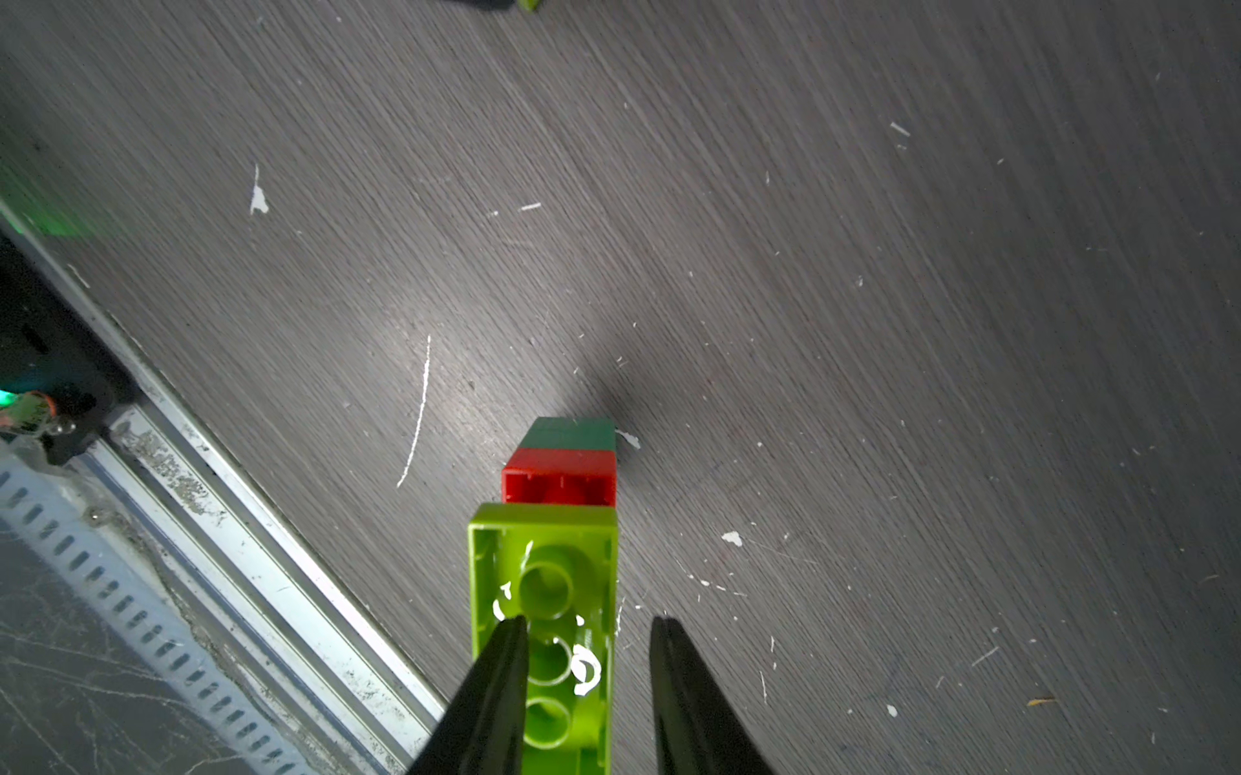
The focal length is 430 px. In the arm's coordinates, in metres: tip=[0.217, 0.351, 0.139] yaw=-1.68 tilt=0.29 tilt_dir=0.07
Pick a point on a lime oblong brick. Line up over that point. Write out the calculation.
Lime oblong brick: at (545, 602)
Spot straight below the gripper: (600, 639)
Gap right in the picture ≈ -0.011 m
Gap up in the picture ≈ 0.010 m
Picture right, in the arm's axes = (cos(yaw), sin(yaw)) = (cos(-1.68), sin(-1.68)) = (-0.109, -0.994)
Picture up, in the arm's axes = (-sin(yaw), cos(yaw)) = (0.994, -0.109)
Move = gap right × picture right + gap up × picture up = -0.011 × (-0.109, -0.994) + 0.010 × (0.994, -0.109) = (0.011, 0.010) m
Goal = tip + move = (0.217, 0.351) + (0.011, 0.010) = (0.228, 0.361) m
Length of the move = √(0.011² + 0.010²) = 0.015 m
Lined up already (within 0.02 m)? 0.015 < 0.02, so yes
